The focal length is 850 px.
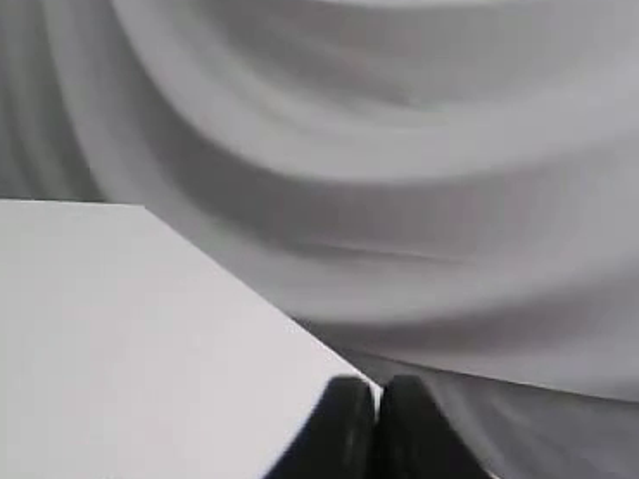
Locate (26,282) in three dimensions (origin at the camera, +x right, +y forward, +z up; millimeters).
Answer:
(-301, 898, -45)

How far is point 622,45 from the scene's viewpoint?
1122 millimetres

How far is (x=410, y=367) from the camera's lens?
4.536ft

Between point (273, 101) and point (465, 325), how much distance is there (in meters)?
0.500

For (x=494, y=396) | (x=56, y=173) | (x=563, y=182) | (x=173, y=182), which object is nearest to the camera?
(x=563, y=182)

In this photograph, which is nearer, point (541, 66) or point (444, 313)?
point (541, 66)

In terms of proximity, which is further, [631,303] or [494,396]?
[494,396]

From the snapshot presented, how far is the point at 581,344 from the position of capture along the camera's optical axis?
3.943ft

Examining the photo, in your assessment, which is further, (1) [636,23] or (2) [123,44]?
(2) [123,44]

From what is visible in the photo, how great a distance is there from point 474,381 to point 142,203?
729mm

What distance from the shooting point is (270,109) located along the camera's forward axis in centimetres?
145.6

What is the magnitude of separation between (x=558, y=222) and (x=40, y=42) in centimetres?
116.7

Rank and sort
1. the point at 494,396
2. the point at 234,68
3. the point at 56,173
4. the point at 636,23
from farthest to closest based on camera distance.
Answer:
the point at 56,173 → the point at 234,68 → the point at 494,396 → the point at 636,23

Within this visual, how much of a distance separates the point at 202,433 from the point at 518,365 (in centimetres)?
66.9

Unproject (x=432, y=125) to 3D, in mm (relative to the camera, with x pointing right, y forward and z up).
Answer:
(173, 1292, 174)

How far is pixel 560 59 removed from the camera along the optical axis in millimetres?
1167

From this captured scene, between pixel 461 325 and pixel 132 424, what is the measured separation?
0.703 m

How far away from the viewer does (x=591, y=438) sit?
1211 millimetres

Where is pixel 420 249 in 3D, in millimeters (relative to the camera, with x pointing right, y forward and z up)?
(159, 1330, -16)

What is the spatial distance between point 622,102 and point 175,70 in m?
0.798

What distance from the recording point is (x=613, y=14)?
111.8 centimetres

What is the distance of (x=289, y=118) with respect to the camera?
56.55 inches

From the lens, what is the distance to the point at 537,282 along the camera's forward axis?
4.004 feet
